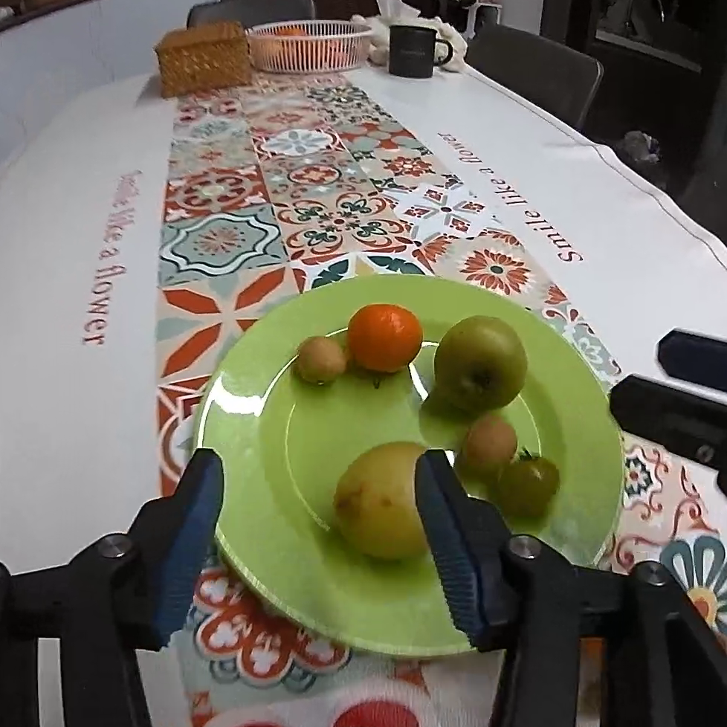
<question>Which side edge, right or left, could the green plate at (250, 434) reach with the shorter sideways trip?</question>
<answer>Left.</answer>
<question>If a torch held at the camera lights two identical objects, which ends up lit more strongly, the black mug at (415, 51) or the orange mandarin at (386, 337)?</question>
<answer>The orange mandarin.</answer>
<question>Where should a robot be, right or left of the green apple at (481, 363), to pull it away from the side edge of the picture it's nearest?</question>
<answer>Left.</answer>
